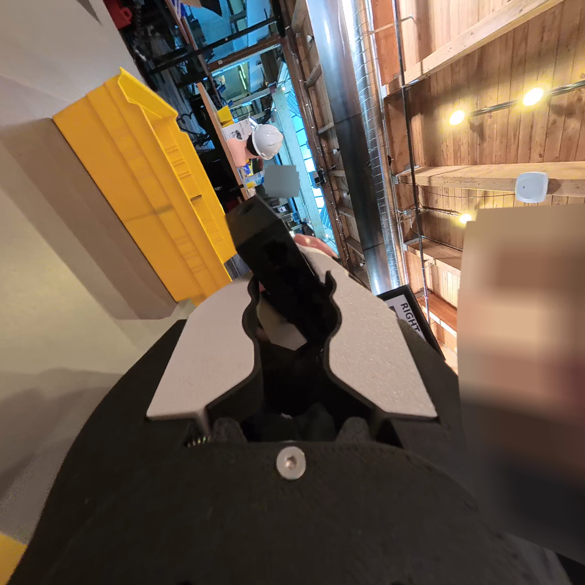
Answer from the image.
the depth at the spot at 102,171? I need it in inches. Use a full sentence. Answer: The photo places the spot at 102,171 at a depth of 12.2 inches.
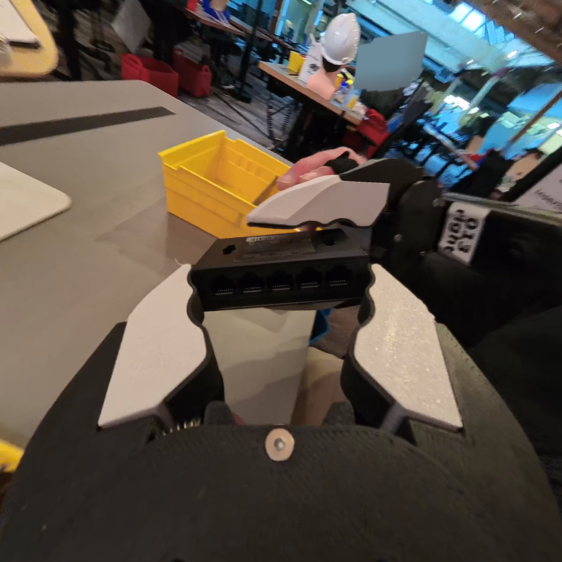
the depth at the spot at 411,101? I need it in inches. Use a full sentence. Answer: The photo places the spot at 411,101 at a depth of 90.3 inches.
